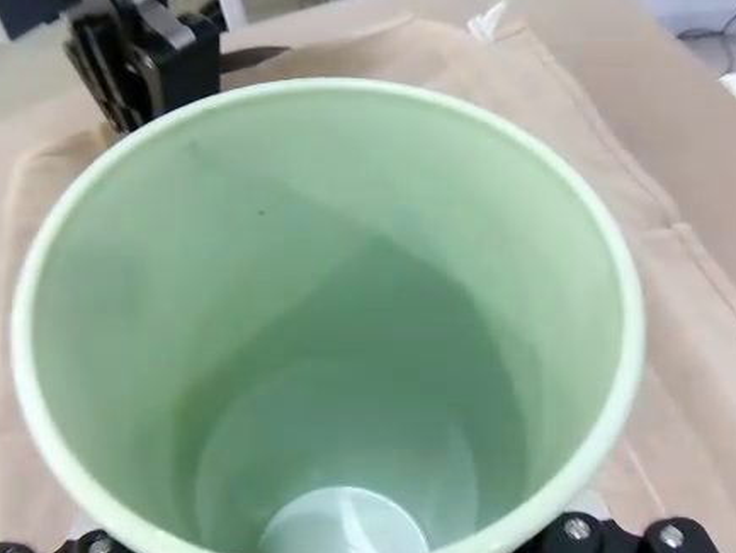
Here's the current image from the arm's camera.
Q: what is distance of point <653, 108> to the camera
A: around 341mm
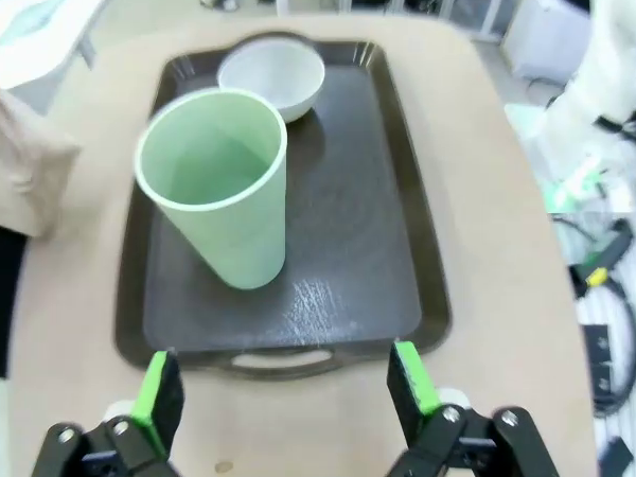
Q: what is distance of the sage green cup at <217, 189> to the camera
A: around 291mm
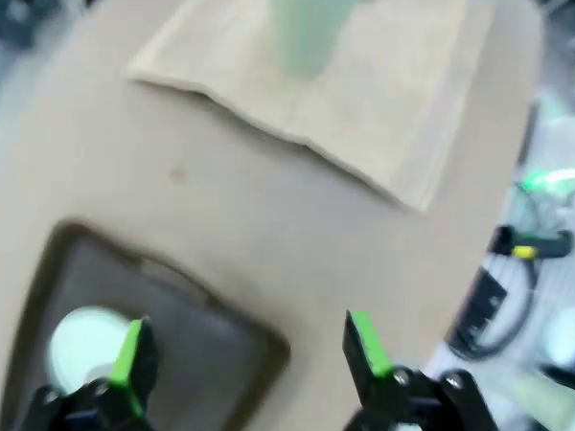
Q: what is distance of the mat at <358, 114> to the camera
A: around 363mm
